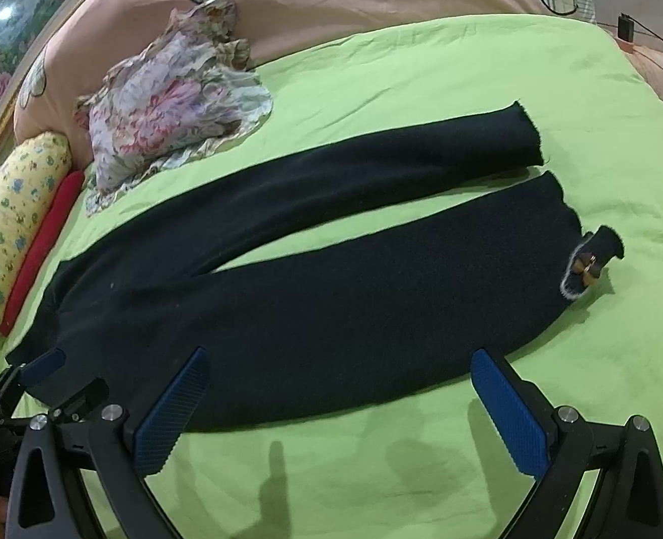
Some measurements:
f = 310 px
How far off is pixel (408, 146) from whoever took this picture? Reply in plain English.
In this image, the depth of pixel (408, 146) is roughly 0.225 m.
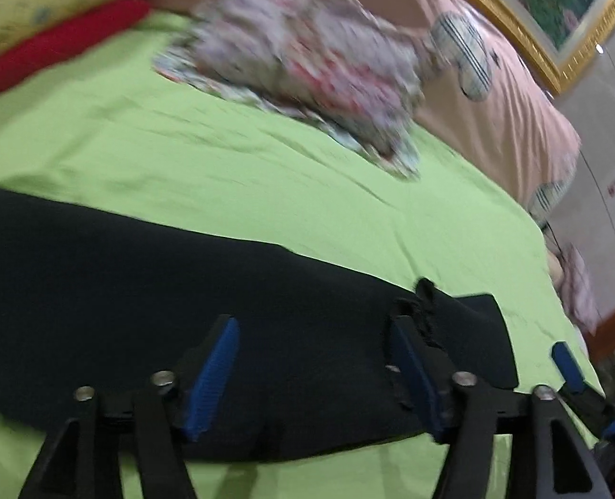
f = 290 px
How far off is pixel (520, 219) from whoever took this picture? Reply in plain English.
In this image, the depth of pixel (520, 219) is roughly 0.668 m.
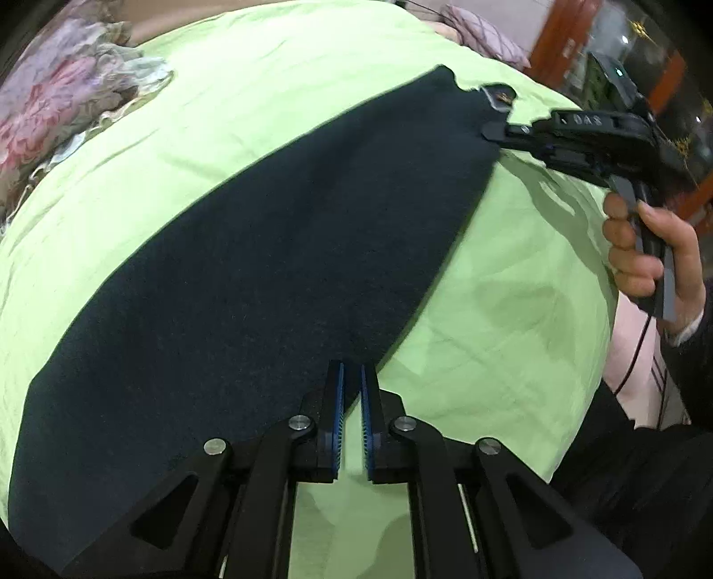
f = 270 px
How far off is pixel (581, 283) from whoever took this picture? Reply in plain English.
In this image, the depth of pixel (581, 283) is roughly 0.162 m.
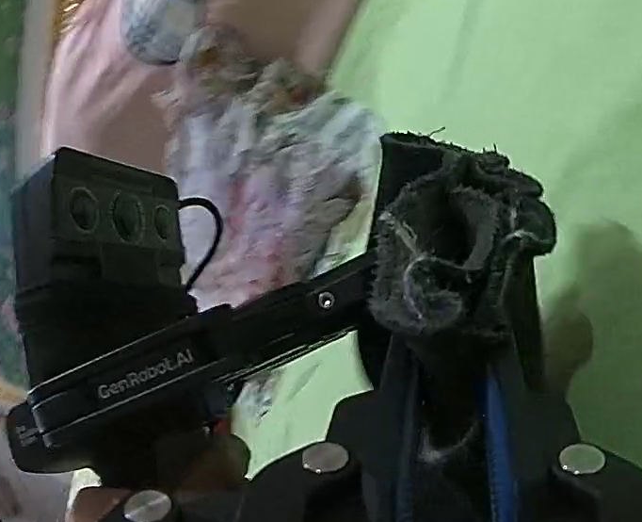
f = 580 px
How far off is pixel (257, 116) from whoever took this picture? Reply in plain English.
In this image, the depth of pixel (257, 116) is roughly 0.579 m.
